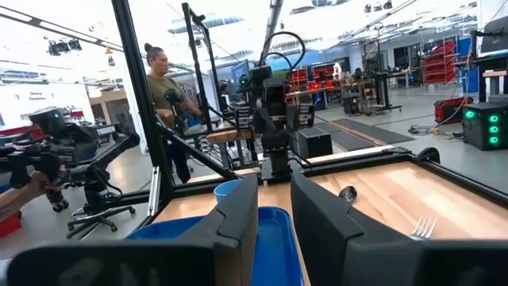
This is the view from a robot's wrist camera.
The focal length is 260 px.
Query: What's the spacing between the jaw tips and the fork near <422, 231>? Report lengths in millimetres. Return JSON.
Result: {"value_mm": 416}
